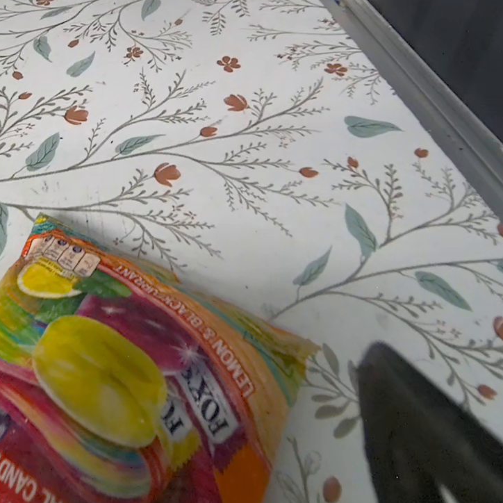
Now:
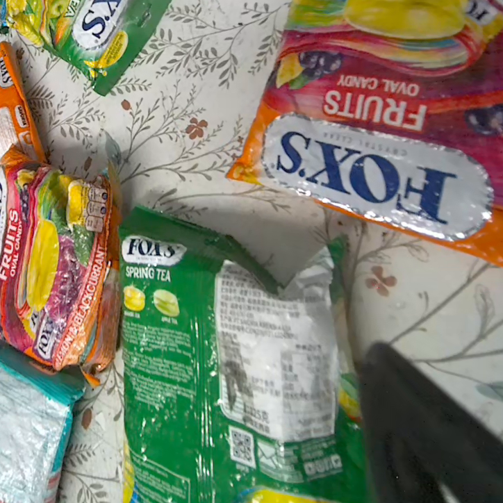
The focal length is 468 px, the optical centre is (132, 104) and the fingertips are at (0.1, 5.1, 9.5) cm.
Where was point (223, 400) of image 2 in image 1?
out of view
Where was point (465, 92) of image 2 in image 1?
out of view
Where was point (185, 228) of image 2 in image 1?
out of view
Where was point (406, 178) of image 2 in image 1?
out of view
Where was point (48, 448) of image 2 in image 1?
out of view
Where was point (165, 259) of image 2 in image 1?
out of view
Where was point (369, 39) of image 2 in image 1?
[49, 410]
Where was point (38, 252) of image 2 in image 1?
out of view
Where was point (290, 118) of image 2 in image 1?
out of view
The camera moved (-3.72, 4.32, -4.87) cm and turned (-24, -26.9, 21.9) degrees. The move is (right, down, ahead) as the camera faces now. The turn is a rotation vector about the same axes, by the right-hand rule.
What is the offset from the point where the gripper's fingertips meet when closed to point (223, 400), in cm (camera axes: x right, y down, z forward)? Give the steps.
In image 1: out of view, so can't triangulate
Estimated depth ≈ 20.6 cm
Right of the camera ≈ 4.1 cm
Down from the camera ≈ 12.2 cm
From the fingertips = (right, down, depth) − fingertips = (4.1, 12.2, 20.6) − (0.1, 5.1, 9.5) = (4.0, 7.1, 11.1) cm
Between the fingers? no
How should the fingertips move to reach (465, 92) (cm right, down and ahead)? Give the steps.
In image 1: out of view, so can't triangulate
Estimated depth ≈ 19.6 cm
Right of the camera = (x − centre x) × depth ÷ focal length = (465 − 132) × 19.6 ÷ 468 = 13.9 cm
Down from the camera = (y − centre y) × depth ÷ focal length = (92 − 104) × 19.6 ÷ 468 = -0.5 cm
From the fingertips = (right, down, depth) − fingertips = (13.9, -0.5, 19.6) − (0.1, 5.1, 9.5) = (13.8, -5.6, 10.1) cm
Between the fingers? no
